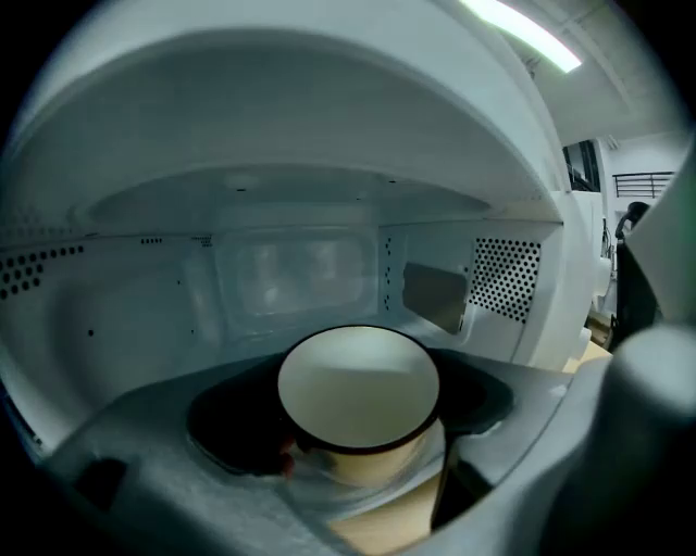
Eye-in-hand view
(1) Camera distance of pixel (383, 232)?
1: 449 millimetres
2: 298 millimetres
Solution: 2
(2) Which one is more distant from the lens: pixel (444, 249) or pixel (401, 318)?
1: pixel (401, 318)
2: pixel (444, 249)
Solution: 1
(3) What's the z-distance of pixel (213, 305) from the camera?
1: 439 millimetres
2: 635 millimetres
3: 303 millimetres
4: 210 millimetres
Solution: 4
